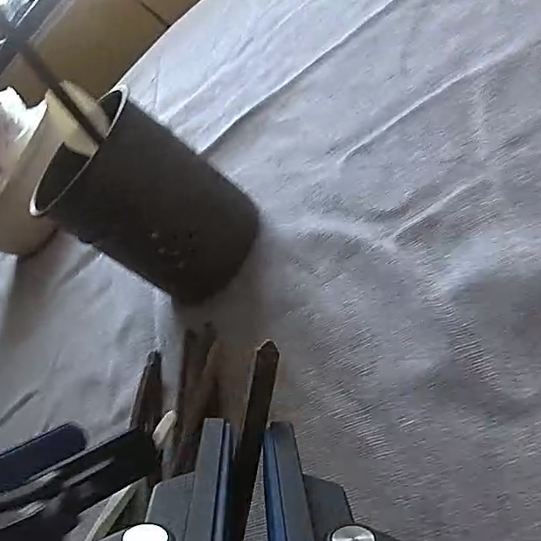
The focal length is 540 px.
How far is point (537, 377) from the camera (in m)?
0.150
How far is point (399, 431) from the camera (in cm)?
17.7
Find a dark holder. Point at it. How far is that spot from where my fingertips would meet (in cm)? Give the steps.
Where the fingertips would meet: pixel (245, 441), depth ≈ 12.9 cm
Dark holder: pixel (151, 203), depth ≈ 25.4 cm
Ahead = object depth - fingertip depth = 25.4 - 12.9 = 12.5 cm
Right of the fingertips ≈ -4.4 cm
Down from the fingertips ≈ -8.0 cm
Total distance = √(ahead² + right² + down²) = √(12.5² + (-4.4)² + (-8.0)²) = 15.5 cm
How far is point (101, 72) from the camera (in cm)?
115.3
